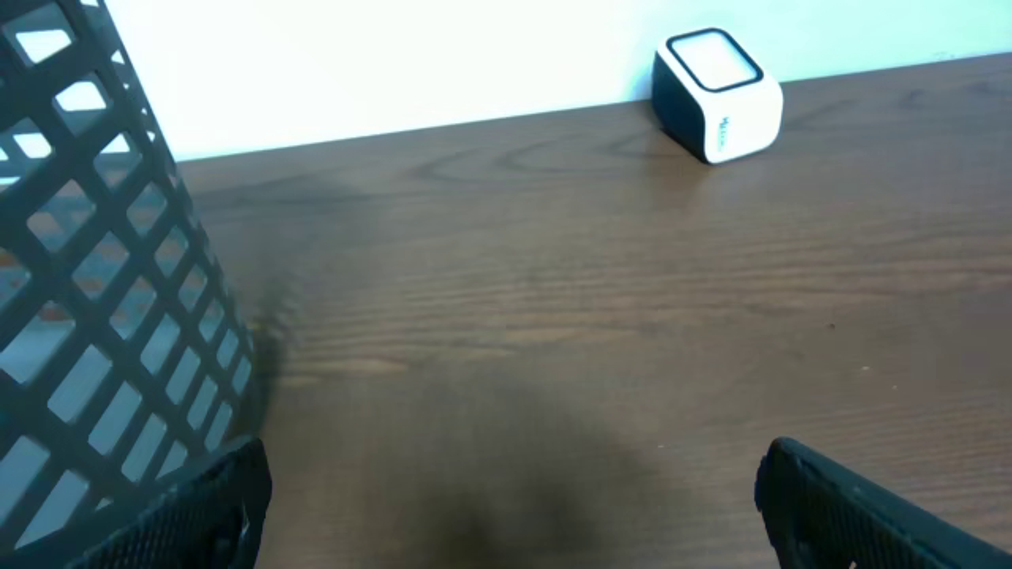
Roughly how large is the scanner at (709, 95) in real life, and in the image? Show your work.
Real size: about 13.9 cm
Opposite edges: (659, 47), (765, 149)
Apparent size = sqrt((765 - 659)^2 + (149 - 47)^2) = 147 px
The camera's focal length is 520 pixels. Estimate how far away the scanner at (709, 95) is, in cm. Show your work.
Distance from the camera = focal length * real size / apparent size = 520 * 13.9 / 147 = 49.2 cm
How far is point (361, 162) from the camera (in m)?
0.548
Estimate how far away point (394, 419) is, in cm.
32.0
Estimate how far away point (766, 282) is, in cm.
37.9
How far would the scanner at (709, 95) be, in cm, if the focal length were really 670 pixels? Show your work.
Distance from the camera = focal length * real size / apparent size = 670 * 13.9 / 147 = 63.4 cm
